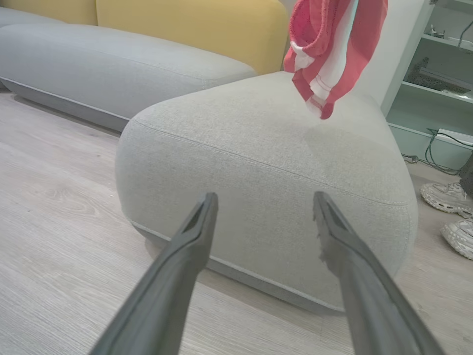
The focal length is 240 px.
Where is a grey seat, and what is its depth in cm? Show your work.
Location: (264, 148)
Opposite edges: (133, 118), (415, 236)
Size in pixels = sqrt((415 - 133)**2 + (236 - 118)**2) = 306 px
Actual size ~ 55.7 cm
Distance from the camera = focal length * actual size / size in pixels = 240 * 55.7 / 306 = 43.7 cm
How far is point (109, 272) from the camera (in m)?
0.546
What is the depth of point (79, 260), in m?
0.553
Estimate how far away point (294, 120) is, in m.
0.512
